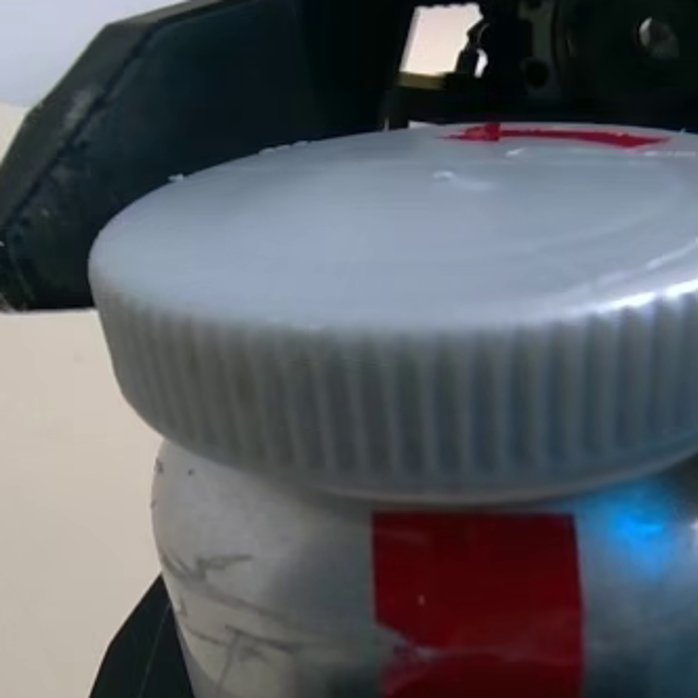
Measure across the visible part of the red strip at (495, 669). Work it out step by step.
Physical span ≈ 1.4 cm
Edge pixels: (387, 669), (581, 669)
Span in the image = 581 - 387 = 194 px
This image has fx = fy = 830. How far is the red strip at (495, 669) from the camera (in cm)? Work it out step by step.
Distance from the camera = focal length × physical span / span in the image = 830 × 1.4 / 194 = 6.0 cm
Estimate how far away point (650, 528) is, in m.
0.063
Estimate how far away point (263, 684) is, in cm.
6.9
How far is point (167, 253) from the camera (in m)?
0.068
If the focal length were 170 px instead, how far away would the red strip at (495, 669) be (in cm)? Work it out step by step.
Distance from the camera = focal length × physical span / span in the image = 170 × 1.4 / 194 = 1.2 cm
